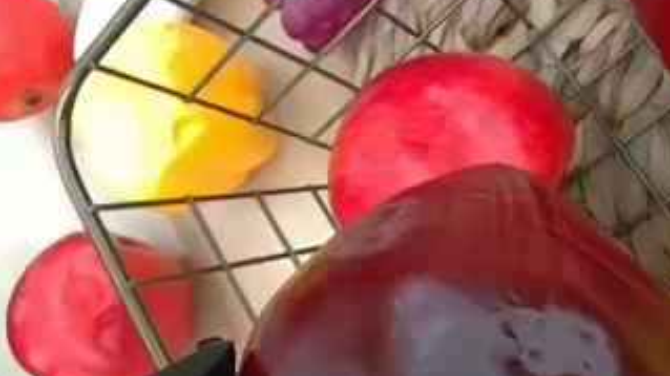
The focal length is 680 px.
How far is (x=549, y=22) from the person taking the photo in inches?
9.92

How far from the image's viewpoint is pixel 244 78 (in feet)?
0.952

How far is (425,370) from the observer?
85 mm

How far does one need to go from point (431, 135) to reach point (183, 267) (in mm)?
211

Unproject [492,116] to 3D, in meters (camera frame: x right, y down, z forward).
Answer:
(0.044, -0.020, 0.188)

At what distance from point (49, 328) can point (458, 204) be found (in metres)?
0.263

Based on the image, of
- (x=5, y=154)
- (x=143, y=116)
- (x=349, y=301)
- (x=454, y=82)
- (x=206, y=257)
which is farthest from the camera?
(x=5, y=154)

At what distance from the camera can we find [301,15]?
276mm

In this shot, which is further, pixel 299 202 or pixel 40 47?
pixel 40 47

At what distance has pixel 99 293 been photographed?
0.309 metres

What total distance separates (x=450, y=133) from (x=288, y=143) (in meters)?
0.148

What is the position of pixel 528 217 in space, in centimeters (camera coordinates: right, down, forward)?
(3.0, 0.4, 10.2)

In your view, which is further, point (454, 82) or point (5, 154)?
point (5, 154)

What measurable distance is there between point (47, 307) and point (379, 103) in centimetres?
19.7

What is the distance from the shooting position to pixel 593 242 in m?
0.101

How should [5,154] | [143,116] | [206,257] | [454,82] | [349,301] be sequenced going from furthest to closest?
[5,154] > [206,257] > [143,116] > [454,82] > [349,301]

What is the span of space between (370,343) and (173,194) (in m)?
0.210

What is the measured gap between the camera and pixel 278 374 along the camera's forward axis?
0.094 metres

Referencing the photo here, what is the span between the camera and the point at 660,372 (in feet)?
0.282

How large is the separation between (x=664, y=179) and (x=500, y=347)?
0.560 feet

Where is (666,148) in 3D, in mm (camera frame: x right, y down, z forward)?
(116, -14, 226)

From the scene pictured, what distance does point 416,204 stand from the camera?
0.108 m
